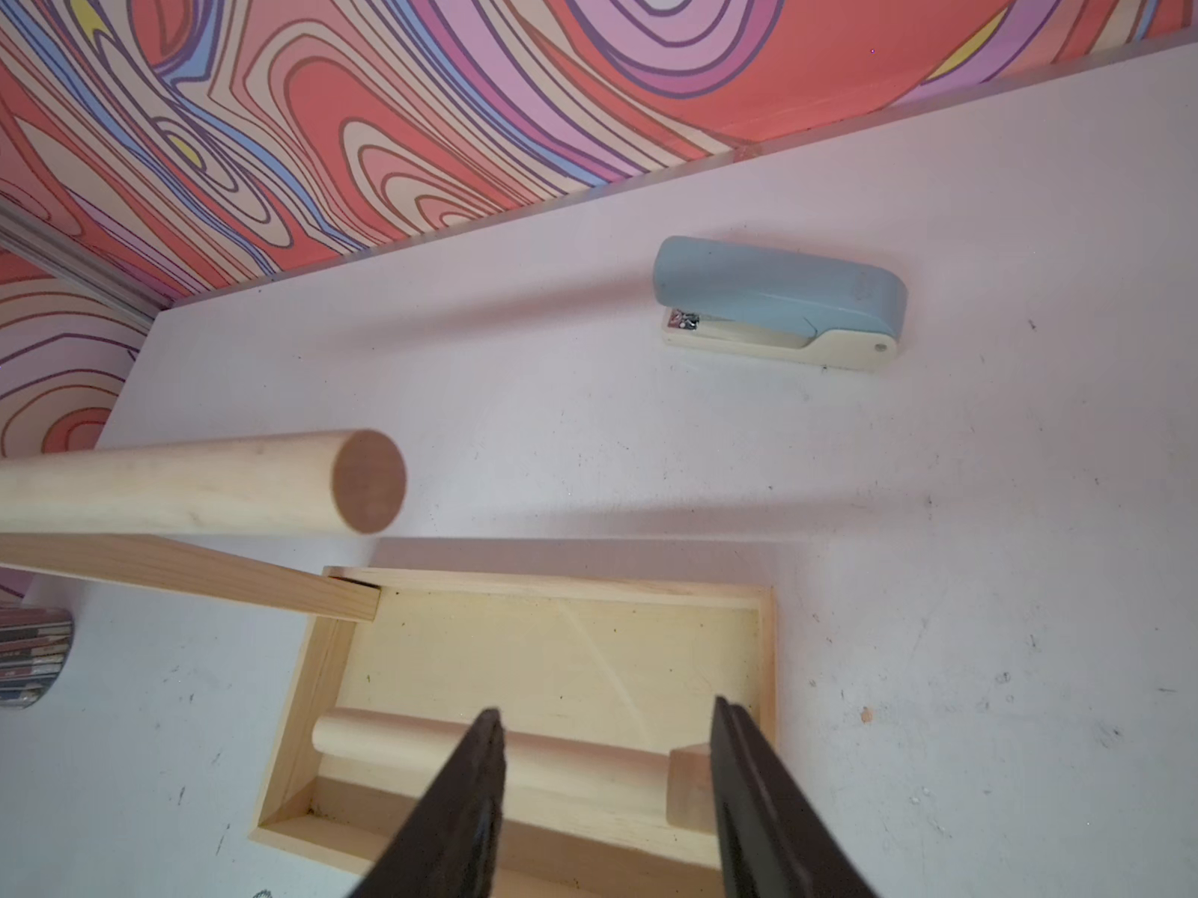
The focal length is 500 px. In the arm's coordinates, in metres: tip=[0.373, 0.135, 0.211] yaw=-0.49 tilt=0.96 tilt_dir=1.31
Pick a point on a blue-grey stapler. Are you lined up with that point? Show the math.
Blue-grey stapler: pixel (771, 304)
Where the gripper would land if it went straight down: (735, 724)
Offset right in the image ≈ 0.048 m
Offset up in the image ≈ 0.206 m
Image right, in the arm's axes = (cos(yaw), sin(yaw)) = (cos(-0.49), sin(-0.49)) = (0.882, -0.471)
Image up, in the arm's axes = (-sin(yaw), cos(yaw)) = (0.471, 0.882)
Move = offset right * image right + offset up * image up = 0.048 * (0.882, -0.471) + 0.206 * (0.471, 0.882) = (0.139, 0.159) m
New position = tip + move = (0.373, 0.135) + (0.139, 0.159) = (0.512, 0.294) m
Length of the move = sqrt(0.139^2 + 0.159^2) = 0.211 m
Lined up (within 0.02 m)? 0.211 >= 0.02, so no
